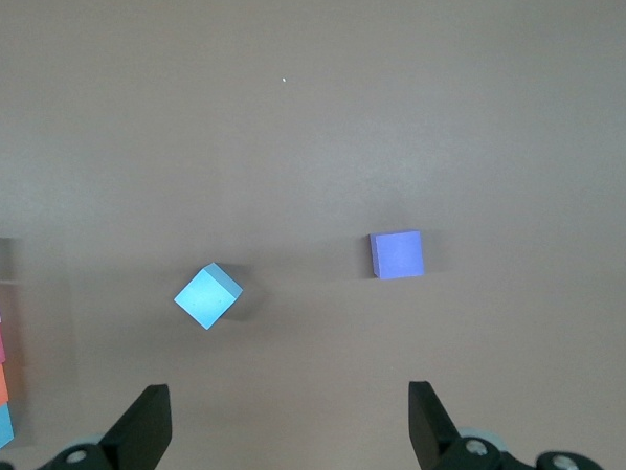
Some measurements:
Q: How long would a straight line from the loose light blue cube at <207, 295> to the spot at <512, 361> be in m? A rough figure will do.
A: 0.46
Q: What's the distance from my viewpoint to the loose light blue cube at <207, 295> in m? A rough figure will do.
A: 0.54
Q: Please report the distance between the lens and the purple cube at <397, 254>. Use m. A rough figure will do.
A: 0.53
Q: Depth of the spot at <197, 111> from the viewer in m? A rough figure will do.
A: 0.58
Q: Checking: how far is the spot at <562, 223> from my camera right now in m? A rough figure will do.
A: 0.59
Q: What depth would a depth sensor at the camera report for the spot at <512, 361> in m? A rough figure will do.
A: 0.61
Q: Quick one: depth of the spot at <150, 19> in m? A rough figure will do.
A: 0.58
